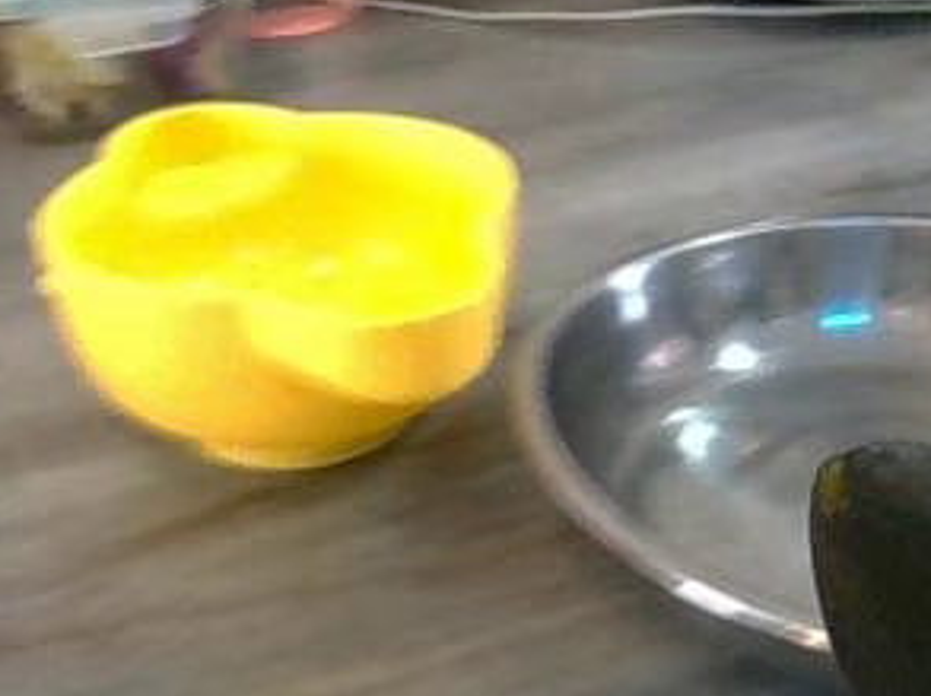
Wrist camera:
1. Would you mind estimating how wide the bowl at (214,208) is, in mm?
98 mm
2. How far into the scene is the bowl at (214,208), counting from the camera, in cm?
32.6 cm
